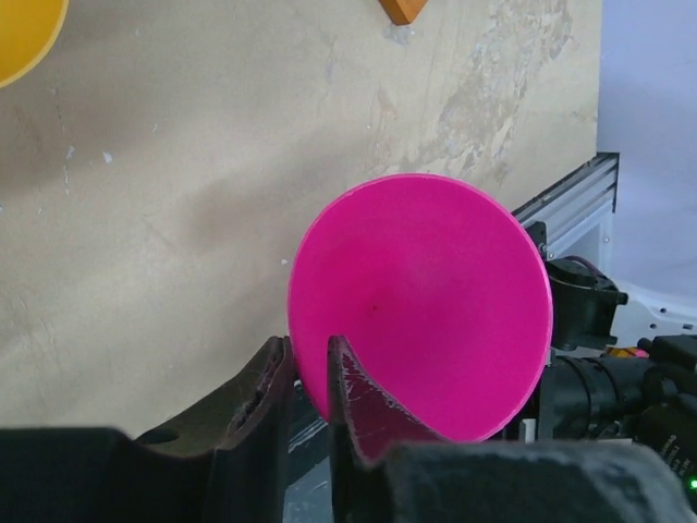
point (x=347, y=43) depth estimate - 39.0 cm
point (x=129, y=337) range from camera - 34.4 cm
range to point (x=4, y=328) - 29.2 cm
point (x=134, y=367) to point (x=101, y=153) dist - 16.2 cm
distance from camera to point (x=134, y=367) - 35.3 cm
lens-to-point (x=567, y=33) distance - 57.4 cm
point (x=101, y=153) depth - 30.0 cm
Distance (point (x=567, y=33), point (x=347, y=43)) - 33.8 cm
